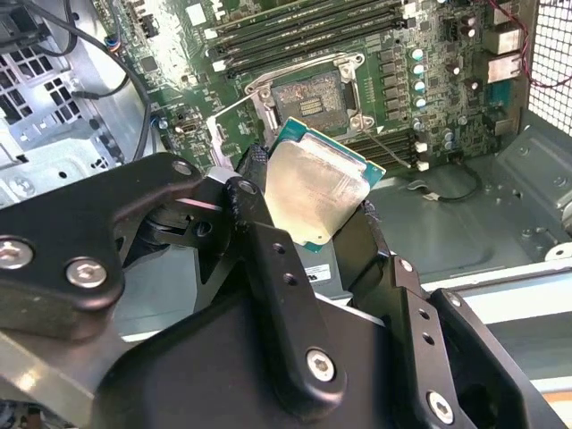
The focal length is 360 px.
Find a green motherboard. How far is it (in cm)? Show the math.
Position in the image: (414, 76)
Opposite edges: (147, 86), (520, 86)
Size in pixels = 520 - 147 = 373 px
Real size ≈ 30.7 cm
Distance = focal length * real size / size in pixels = 360 * 30.7 / 373 = 29.6 cm
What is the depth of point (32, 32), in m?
0.233
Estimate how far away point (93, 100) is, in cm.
32.5
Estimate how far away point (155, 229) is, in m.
0.098
